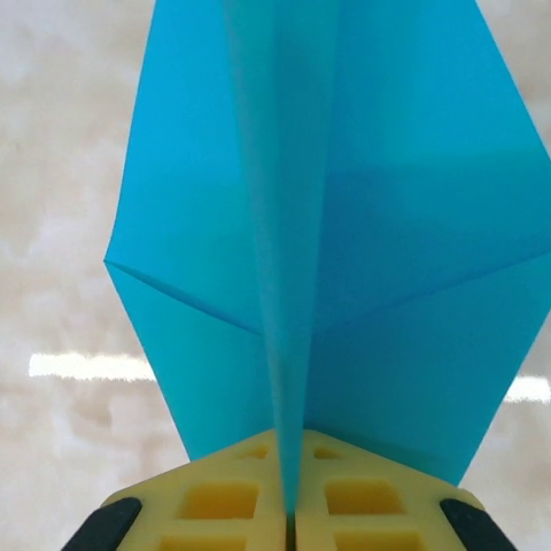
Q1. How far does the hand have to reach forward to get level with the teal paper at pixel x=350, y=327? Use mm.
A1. approx. 9 mm

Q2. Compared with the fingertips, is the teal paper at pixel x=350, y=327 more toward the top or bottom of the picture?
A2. top

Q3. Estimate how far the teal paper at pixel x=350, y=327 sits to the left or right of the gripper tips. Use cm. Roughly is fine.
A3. 1 cm right

